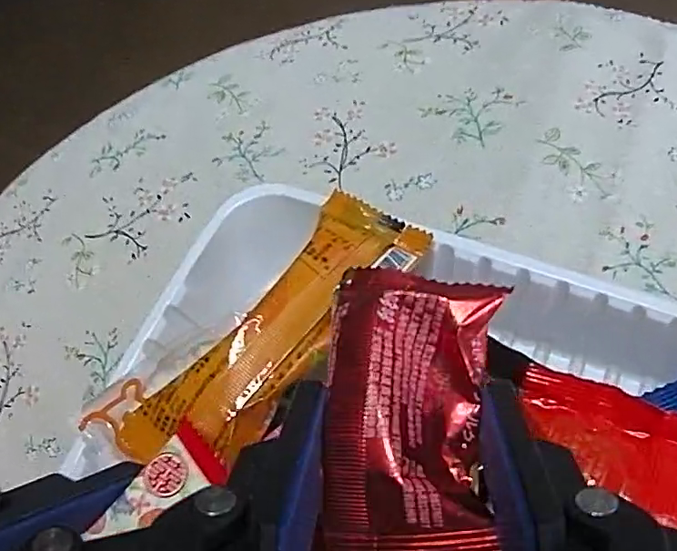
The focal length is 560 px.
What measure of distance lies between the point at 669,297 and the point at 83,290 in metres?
0.273

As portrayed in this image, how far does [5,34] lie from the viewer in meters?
1.691

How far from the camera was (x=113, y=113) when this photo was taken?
0.340m

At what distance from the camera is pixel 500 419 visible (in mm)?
98

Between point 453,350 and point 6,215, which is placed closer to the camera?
point 453,350

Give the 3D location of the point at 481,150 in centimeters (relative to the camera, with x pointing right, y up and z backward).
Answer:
(6.7, 5.9, -25.4)

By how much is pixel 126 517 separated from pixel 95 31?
1.683 m

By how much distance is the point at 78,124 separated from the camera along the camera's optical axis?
123.0 centimetres

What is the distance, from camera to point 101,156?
12.54 inches

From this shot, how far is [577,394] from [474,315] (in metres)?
0.038

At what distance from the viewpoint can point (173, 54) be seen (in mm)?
1264

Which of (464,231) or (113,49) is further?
(113,49)

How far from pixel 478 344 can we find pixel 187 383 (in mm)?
95

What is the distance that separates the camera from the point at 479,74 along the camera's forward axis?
283 millimetres

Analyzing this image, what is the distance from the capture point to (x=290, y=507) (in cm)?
7.9

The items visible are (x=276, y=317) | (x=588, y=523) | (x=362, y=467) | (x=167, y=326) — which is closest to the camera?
(x=588, y=523)

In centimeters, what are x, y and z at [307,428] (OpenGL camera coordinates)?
(-0.6, -2.8, -9.9)

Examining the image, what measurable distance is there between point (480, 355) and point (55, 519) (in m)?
0.124

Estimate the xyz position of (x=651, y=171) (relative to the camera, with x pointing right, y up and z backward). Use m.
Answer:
(0.145, 0.048, -0.228)

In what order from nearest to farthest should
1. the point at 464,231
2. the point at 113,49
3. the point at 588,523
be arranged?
the point at 588,523 → the point at 464,231 → the point at 113,49

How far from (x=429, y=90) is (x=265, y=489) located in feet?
0.818

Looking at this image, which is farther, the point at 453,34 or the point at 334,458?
the point at 453,34

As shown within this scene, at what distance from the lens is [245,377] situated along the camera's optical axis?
168mm
